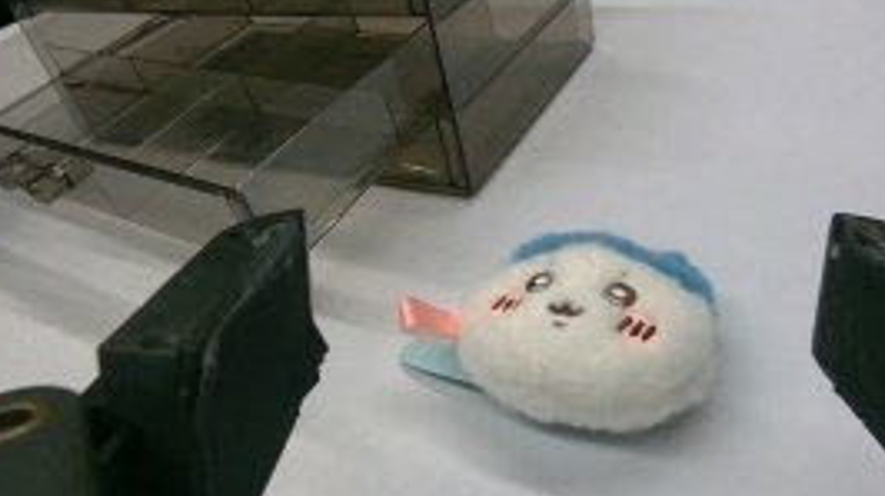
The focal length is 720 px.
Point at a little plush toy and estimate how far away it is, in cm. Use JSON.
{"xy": [583, 334], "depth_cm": 16.4}
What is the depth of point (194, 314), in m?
0.069
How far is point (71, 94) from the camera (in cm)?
35.5
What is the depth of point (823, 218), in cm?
22.9
